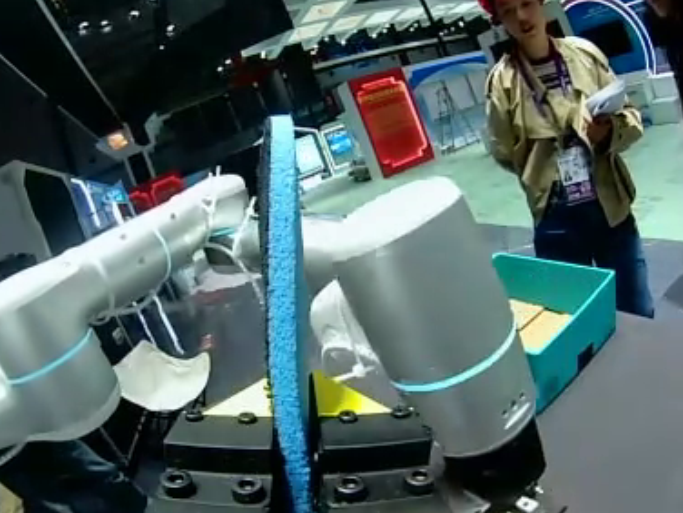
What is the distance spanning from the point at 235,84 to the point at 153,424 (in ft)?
23.427

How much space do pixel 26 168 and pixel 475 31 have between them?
10263mm

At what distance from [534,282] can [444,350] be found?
2.627ft

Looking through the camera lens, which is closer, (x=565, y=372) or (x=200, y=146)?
(x=565, y=372)

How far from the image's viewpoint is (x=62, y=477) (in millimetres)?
996

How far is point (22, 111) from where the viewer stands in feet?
16.725

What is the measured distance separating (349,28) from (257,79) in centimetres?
253.8

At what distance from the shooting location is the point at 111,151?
23.745 ft

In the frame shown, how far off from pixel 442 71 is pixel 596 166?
26.782 ft

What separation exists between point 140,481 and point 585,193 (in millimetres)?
2516

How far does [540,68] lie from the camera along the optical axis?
0.988m

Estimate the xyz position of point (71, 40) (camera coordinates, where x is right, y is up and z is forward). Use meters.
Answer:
(-5.079, 4.131, 5.176)

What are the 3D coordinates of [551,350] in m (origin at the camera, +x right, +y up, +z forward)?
(0.362, -0.162, 0.576)

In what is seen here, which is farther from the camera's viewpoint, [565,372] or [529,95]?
[529,95]

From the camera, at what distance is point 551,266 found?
0.818 m

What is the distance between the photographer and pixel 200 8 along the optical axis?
619.4cm

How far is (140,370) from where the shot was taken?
2.048m

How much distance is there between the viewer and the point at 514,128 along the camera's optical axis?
1097 mm

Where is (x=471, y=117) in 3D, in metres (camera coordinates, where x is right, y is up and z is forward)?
(3.077, 3.152, 8.179)

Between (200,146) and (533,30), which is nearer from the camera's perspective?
(533,30)

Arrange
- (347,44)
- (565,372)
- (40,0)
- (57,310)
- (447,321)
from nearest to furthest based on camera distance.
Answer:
1. (447,321)
2. (57,310)
3. (565,372)
4. (40,0)
5. (347,44)

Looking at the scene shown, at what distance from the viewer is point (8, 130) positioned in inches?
186.07

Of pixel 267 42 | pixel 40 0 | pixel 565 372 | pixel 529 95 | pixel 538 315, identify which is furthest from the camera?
pixel 267 42
